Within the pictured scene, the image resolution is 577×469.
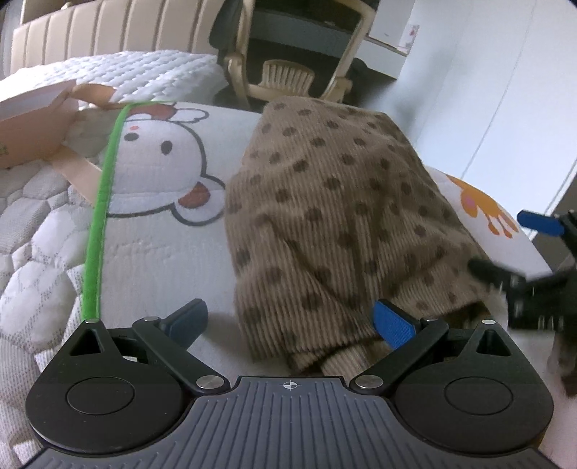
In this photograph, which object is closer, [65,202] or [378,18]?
[65,202]

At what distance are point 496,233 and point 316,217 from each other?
0.358m

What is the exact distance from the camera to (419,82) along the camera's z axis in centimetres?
106.8

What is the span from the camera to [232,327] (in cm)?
15.3

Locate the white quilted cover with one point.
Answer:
(48, 255)

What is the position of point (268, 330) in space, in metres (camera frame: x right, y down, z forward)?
(-0.012, 0.043, 0.127)

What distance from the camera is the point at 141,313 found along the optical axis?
13.9 cm

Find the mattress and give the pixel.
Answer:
[32, 235]

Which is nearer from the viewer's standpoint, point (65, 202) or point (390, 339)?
point (390, 339)

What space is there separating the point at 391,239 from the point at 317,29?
950 mm

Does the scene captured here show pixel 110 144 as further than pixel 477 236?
No

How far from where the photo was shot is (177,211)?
0.206 m

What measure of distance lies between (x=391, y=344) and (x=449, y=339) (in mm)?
34

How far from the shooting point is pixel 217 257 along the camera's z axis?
7.38 inches

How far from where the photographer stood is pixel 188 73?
0.567 metres

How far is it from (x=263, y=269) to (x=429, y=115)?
4.089ft

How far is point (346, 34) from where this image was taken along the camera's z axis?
736mm

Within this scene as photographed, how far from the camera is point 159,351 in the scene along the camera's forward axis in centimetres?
7.0

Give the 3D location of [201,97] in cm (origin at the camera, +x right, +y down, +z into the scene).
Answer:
(-21.3, -33.8, 54.2)
